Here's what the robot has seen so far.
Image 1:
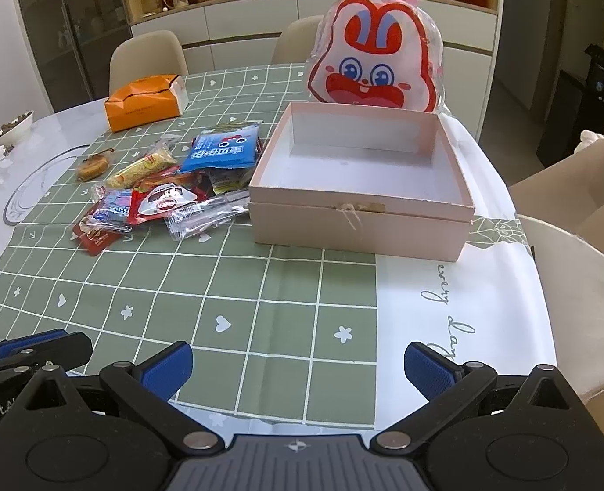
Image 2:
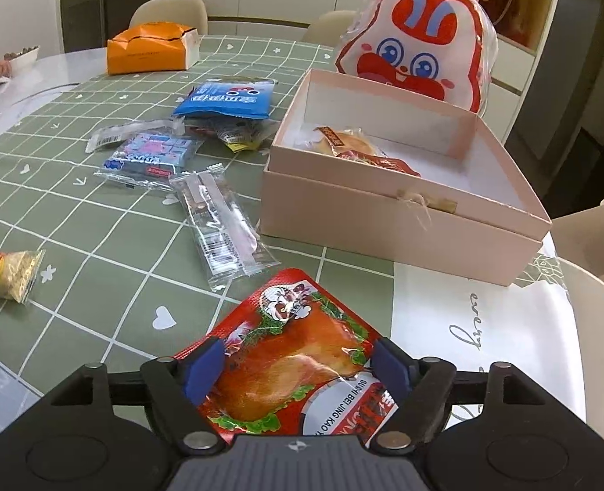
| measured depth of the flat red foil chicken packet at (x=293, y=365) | 5.0 inches. |
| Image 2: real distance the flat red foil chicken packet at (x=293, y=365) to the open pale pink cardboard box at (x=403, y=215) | 4.6 inches. |
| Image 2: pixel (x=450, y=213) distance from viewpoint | 7.4 inches. |
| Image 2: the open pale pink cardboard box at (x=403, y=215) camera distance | 7.7 inches. |
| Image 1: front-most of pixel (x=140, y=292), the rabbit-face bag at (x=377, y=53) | Pixel (x=140, y=292). |
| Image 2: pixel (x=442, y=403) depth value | 2.6 inches. |
